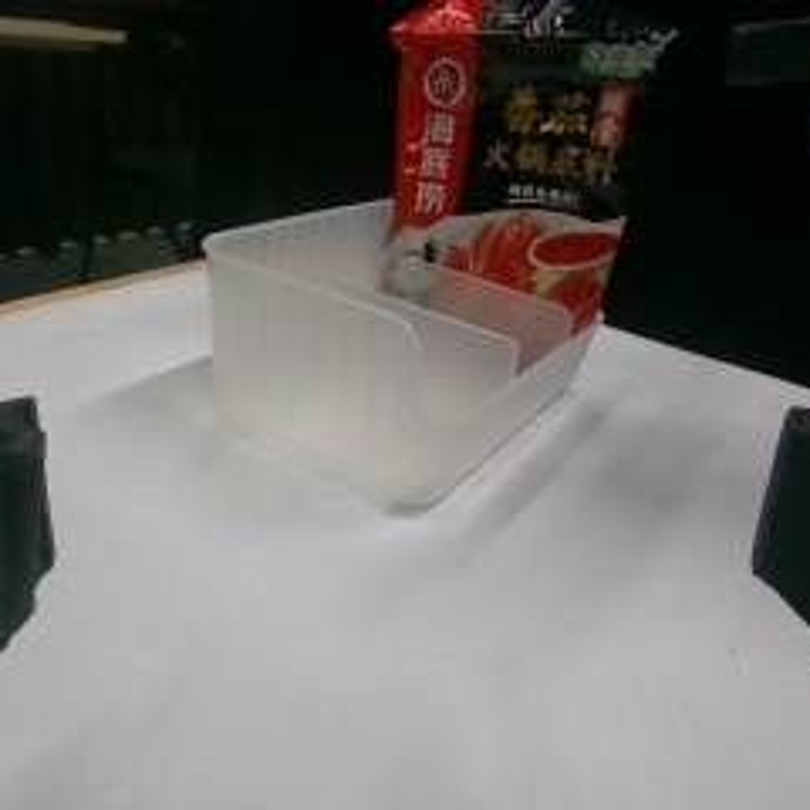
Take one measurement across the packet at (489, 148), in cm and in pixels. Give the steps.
Real size ≈ 13.2 cm
Edges: (399, 133), (622, 171)
Apparent size = √((622 − 399)² + (171 − 133)²) = 226 px
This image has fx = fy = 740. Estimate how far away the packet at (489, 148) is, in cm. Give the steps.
Depth = focal length × real size / apparent size = 740 × 13.2 / 226 = 43.2 cm
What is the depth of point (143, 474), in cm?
33.0
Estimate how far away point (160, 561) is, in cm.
28.1
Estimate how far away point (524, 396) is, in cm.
36.8
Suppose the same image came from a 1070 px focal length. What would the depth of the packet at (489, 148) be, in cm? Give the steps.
Depth = focal length × real size / apparent size = 1070 × 13.2 / 226 = 62.5 cm
